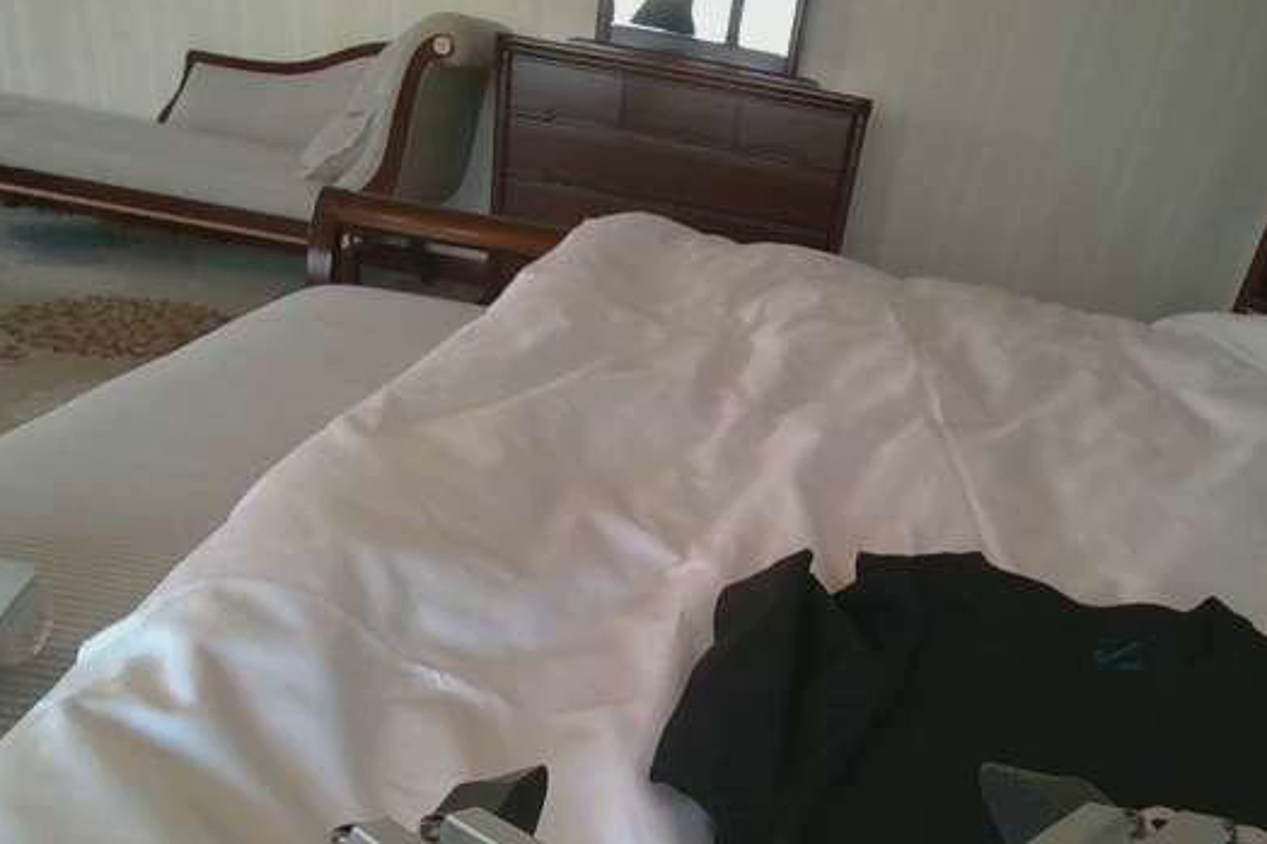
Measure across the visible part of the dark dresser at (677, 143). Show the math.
Physical size ~ 112.9 cm
Edge pixels: (496, 127), (858, 159)
Size in pixels = sqrt((858 - 496)**2 + (159 - 127)**2) = 363 px
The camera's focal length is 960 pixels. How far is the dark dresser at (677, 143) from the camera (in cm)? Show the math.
Distance = focal length * physical size / size in pixels = 960 * 112.9 / 363 = 298.6 cm
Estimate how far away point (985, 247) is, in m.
3.511
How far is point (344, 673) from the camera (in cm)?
41.3
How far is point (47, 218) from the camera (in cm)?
334.6
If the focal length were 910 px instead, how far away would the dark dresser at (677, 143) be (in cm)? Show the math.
Distance = focal length * physical size / size in pixels = 910 * 112.9 / 363 = 283.0 cm
